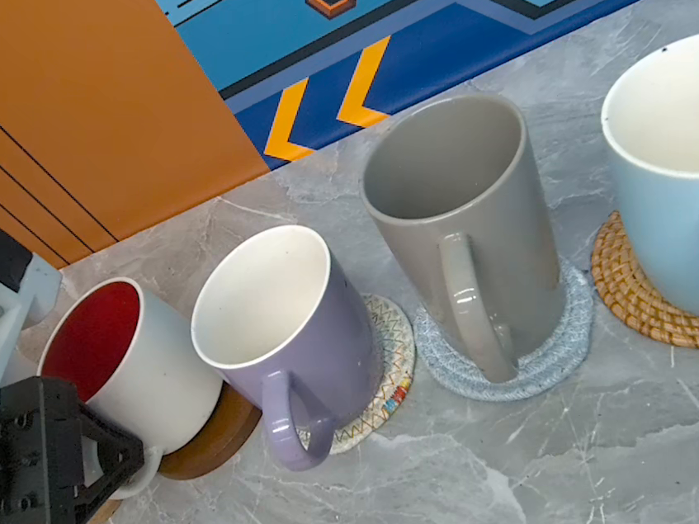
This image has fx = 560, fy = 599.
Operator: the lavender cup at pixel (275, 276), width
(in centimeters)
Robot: 7.8cm
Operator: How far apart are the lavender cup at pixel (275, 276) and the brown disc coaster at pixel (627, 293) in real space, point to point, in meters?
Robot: 0.203m
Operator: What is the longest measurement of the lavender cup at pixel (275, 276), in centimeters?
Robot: 11.6cm
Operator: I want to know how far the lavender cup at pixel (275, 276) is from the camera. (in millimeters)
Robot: 344mm
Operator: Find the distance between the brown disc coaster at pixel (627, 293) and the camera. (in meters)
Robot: 0.303m
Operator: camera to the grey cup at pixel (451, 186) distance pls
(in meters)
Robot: 0.302m
